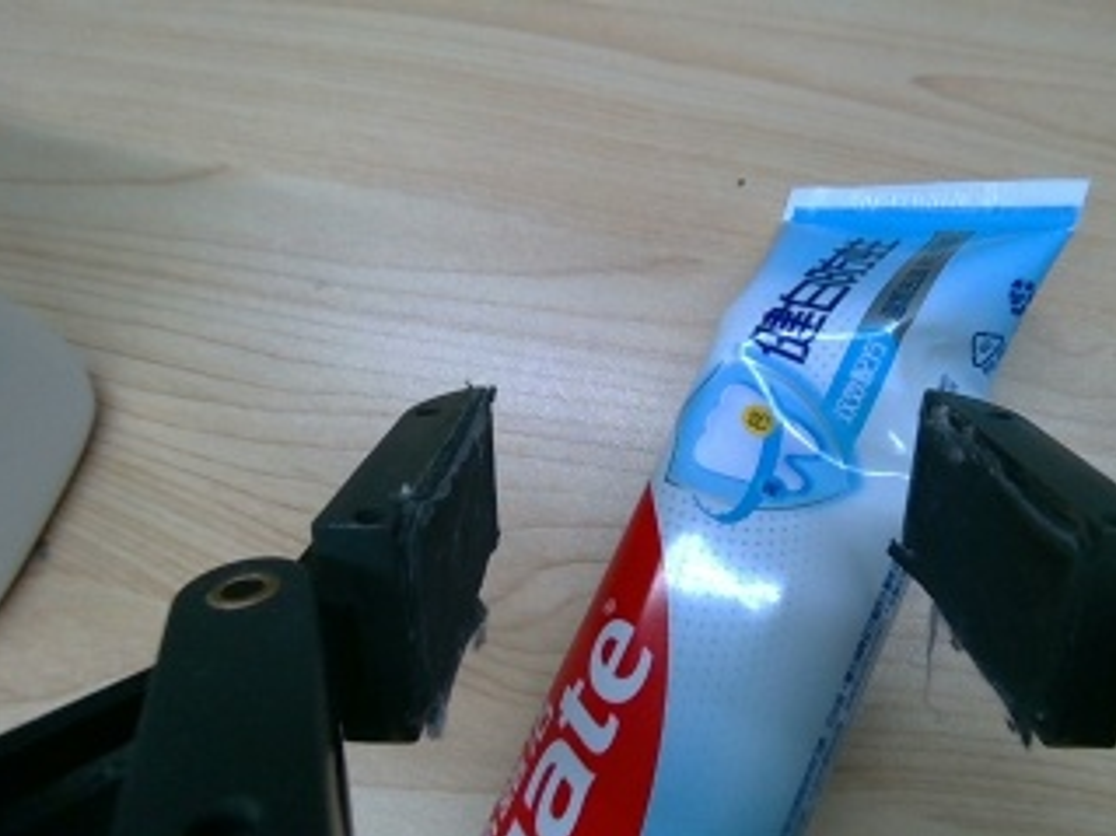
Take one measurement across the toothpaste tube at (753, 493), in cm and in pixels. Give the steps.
Real size ≈ 3.7 cm
Edge pixels: (670, 455), (889, 557)
Size in the image = √((889 - 670)² + (557 - 455)²) = 242 px
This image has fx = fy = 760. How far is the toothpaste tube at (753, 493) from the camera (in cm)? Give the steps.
Depth = focal length × real size / size in the image = 760 × 3.7 / 242 = 11.6 cm
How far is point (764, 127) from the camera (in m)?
0.178
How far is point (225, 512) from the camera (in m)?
0.149
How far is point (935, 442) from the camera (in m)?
0.091
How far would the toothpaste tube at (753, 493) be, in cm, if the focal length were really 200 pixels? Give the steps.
Depth = focal length × real size / size in the image = 200 × 3.7 / 242 = 3.1 cm
